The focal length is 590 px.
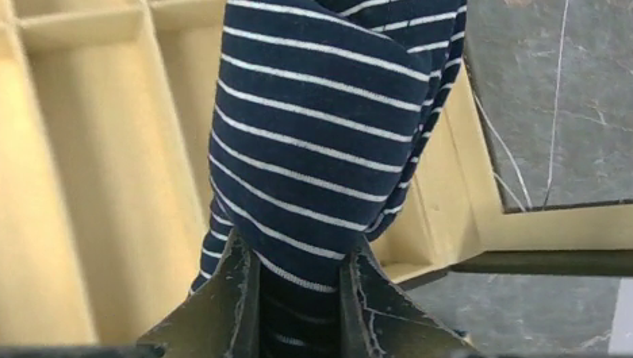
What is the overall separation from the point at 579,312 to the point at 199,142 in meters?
0.30

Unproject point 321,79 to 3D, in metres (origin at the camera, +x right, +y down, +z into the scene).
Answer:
(0.001, -0.020, 0.116)

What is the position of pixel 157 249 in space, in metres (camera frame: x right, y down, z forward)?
(-0.080, 0.036, 0.296)

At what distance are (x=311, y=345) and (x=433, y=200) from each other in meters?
0.21

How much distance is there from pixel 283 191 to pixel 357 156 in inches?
0.66

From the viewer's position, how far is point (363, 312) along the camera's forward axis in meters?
0.09

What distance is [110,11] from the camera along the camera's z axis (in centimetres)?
26.6

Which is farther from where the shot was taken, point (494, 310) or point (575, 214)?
point (494, 310)

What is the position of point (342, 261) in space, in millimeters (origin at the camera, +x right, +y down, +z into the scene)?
(5, 17, 118)

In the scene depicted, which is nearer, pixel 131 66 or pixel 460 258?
pixel 131 66

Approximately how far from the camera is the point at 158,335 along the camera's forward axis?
8.3 cm

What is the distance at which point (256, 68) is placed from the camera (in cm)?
12.2

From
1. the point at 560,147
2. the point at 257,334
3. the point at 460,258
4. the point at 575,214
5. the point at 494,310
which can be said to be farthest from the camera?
the point at 560,147

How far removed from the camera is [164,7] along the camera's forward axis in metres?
0.28

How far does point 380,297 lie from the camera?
0.10m

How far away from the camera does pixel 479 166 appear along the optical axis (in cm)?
31.2

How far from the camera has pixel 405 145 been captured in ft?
0.39

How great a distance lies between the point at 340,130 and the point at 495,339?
12.42 inches

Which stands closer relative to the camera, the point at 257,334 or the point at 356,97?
the point at 257,334

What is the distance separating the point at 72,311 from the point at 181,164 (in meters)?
0.09

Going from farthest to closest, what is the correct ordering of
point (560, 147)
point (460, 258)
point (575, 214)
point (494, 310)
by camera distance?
point (560, 147), point (494, 310), point (460, 258), point (575, 214)

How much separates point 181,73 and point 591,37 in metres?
0.32

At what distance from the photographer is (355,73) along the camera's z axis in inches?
4.54
